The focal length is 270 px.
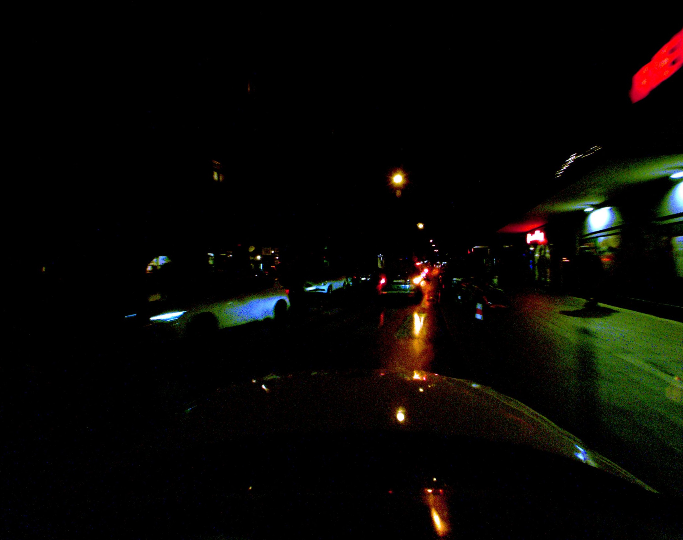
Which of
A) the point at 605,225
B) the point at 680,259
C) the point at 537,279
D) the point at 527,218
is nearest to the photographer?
the point at 680,259

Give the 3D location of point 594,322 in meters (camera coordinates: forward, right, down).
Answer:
(6.02, 5.72, 1.18)

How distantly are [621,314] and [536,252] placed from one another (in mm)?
11174

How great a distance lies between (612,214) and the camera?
27.8 feet

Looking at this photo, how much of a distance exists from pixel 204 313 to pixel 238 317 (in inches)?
38.5

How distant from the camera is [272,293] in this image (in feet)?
26.0

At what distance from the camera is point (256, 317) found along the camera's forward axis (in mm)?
7429

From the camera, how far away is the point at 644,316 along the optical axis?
256 inches

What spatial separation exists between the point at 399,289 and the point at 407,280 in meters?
0.53

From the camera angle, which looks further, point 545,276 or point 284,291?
point 545,276

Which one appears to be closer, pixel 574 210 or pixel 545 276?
pixel 574 210

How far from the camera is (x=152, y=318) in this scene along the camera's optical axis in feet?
18.1

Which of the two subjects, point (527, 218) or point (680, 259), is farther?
point (527, 218)

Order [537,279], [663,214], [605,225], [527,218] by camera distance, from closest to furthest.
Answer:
[663,214]
[605,225]
[527,218]
[537,279]

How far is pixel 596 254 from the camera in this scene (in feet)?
26.8

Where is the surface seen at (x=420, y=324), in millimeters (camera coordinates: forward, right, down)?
(7108, 2067, 1417)

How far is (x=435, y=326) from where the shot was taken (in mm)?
6843

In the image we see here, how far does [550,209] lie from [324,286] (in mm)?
11459

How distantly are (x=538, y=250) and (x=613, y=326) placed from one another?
1284 centimetres

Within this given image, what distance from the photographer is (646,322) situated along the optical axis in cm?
591

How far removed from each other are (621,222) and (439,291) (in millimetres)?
7183

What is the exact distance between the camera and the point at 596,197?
341 inches

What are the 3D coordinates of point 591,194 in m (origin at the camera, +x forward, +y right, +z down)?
(8.29, 7.83, -2.35)
